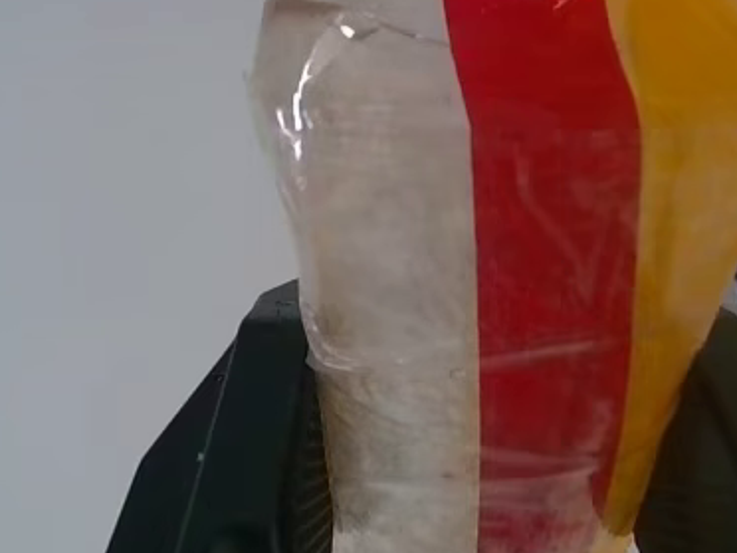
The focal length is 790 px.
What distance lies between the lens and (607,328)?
65 millimetres

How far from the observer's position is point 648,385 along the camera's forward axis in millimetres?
68

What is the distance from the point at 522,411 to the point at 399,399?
0.036 ft

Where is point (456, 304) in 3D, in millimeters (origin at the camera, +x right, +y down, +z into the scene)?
(7, 2, 65)

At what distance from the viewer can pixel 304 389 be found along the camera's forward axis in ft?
0.23

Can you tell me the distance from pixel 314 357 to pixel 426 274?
0.051 feet

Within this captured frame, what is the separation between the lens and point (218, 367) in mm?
74

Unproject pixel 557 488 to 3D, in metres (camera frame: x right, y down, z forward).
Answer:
(0.018, 0.020, 0.074)

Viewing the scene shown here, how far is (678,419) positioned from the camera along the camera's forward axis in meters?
0.07

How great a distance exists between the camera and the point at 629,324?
65 mm

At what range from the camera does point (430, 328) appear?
6.6 cm

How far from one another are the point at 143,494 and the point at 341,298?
22 millimetres

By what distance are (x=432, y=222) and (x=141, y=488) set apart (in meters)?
0.03

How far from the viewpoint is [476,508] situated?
76 millimetres

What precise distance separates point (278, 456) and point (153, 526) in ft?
0.04

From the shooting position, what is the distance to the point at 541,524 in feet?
0.25

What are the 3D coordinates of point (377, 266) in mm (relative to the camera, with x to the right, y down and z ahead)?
(1, -1, 65)
